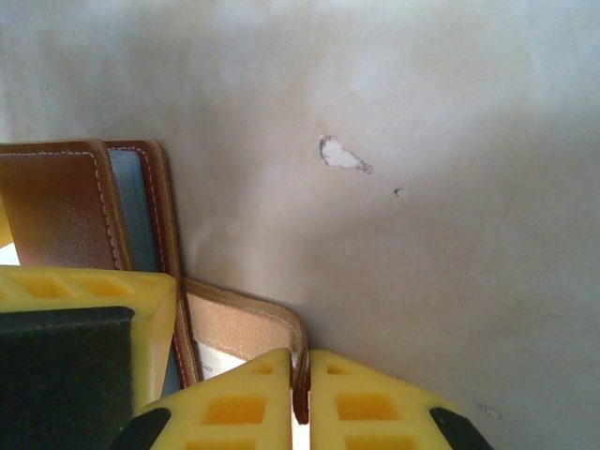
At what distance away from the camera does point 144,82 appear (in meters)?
0.100

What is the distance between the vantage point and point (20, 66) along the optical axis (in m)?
0.134

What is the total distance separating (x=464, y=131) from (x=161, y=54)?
0.076m

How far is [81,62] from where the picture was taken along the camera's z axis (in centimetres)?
11.3

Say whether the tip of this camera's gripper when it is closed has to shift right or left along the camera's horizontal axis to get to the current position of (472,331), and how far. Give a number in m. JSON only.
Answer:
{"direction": "right", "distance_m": 0.032}

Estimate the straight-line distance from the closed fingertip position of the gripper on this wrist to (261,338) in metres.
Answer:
0.014

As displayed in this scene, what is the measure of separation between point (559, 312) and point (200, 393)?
0.064 m

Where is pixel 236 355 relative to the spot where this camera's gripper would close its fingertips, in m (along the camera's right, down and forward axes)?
(-0.019, 0.002, 0.014)

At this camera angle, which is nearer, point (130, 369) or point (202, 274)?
point (130, 369)

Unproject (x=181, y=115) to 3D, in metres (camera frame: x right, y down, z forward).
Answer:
(-0.031, -0.029, 0.096)

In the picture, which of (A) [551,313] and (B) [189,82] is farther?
(B) [189,82]

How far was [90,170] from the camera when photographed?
91 mm

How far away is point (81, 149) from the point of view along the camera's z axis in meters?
0.090

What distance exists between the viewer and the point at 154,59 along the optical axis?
3.76 inches

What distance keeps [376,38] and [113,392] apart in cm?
7.8

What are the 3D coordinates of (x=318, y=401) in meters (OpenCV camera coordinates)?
(0.003, 0.031, 0.066)

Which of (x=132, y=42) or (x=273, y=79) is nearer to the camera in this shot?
(x=273, y=79)

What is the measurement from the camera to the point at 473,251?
6.5 cm

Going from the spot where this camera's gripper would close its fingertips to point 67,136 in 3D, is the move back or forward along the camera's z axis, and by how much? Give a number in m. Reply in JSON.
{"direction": "forward", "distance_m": 0.036}

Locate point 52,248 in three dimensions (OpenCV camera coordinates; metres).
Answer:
(-0.077, 0.006, 0.114)

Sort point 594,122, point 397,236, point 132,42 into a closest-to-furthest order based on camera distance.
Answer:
point 594,122
point 397,236
point 132,42

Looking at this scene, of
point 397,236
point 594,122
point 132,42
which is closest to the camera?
point 594,122

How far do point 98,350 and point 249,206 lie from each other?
45mm

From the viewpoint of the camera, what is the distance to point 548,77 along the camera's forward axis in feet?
0.173

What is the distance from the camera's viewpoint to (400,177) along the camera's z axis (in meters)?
0.069

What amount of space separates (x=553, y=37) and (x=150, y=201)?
9.3 centimetres
